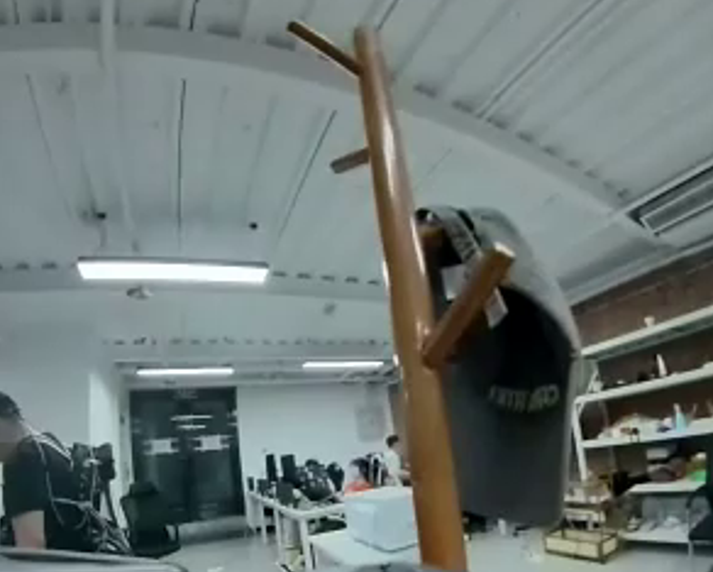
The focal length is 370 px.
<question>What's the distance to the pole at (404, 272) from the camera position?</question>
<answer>27.5 cm</answer>
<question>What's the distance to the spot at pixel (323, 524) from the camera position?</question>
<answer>299.3 cm</answer>
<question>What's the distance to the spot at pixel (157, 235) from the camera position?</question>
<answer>253.9 cm</answer>
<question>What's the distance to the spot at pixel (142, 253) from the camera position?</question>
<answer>268.4 cm</answer>
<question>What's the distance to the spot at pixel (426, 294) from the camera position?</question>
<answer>26.7 cm</answer>
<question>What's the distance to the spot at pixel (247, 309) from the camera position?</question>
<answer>376.7 cm</answer>
